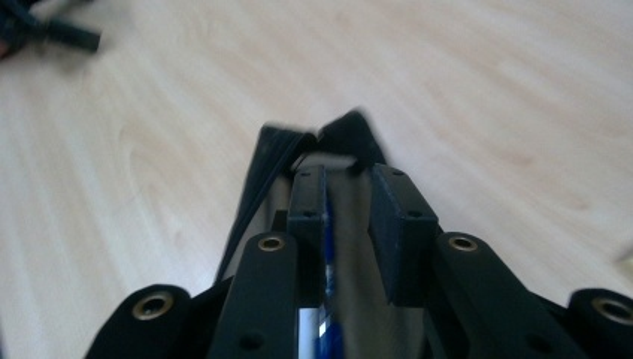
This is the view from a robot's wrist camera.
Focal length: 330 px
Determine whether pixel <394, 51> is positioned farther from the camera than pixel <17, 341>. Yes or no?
Yes
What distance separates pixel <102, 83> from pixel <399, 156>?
In the real scene, pixel <102, 83> and pixel <399, 156> are separated by 28.6 cm, point to point.
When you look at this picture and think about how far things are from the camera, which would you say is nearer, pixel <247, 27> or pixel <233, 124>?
Measured from the camera, the closer of pixel <247, 27> and pixel <233, 124> is pixel <233, 124>.
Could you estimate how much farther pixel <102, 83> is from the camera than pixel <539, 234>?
In this image, pixel <102, 83> is behind pixel <539, 234> by roughly 10.7 cm.
